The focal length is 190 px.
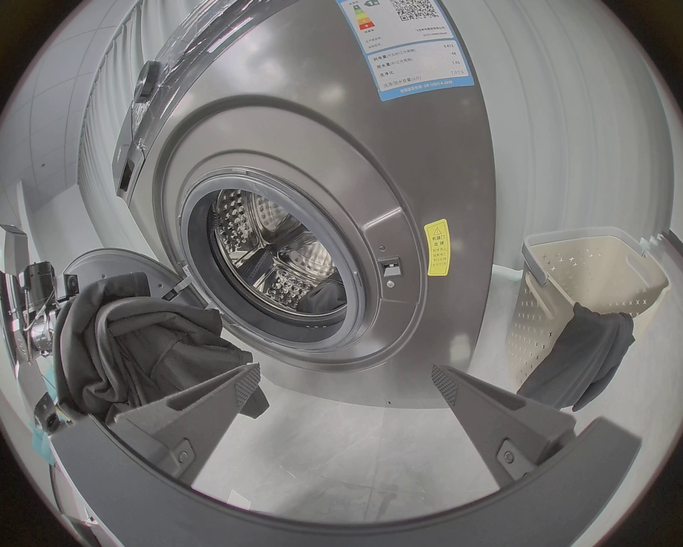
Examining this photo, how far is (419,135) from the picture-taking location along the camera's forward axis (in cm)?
10.3

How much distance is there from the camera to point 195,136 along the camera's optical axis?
0.463ft

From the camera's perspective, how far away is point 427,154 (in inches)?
4.33

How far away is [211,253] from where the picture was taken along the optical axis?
12.55 inches

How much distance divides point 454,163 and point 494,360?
0.596 meters

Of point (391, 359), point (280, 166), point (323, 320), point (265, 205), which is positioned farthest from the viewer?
point (265, 205)

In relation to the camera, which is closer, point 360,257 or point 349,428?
point 360,257

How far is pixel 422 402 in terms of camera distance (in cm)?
36.9

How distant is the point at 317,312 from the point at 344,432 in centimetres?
36.2

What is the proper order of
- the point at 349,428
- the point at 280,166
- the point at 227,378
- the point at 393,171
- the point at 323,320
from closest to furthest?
the point at 227,378 < the point at 393,171 < the point at 280,166 < the point at 323,320 < the point at 349,428

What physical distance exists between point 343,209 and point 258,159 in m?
0.097

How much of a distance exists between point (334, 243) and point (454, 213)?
11.1 cm

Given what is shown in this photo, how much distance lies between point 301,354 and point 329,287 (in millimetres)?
168

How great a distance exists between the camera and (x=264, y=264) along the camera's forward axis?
0.565 m

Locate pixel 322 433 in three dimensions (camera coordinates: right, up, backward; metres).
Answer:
(-0.058, -0.469, -0.430)

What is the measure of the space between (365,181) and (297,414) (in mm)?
663

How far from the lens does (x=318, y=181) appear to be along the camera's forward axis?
0.500 feet

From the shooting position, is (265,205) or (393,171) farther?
(265,205)

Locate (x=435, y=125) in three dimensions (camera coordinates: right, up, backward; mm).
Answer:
(63, 100, -96)

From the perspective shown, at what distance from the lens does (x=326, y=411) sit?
1.602 ft

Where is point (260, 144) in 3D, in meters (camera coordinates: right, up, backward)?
(-0.075, 0.118, -0.140)

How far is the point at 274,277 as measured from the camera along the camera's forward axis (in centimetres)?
59.1

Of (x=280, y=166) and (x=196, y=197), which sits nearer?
(x=280, y=166)
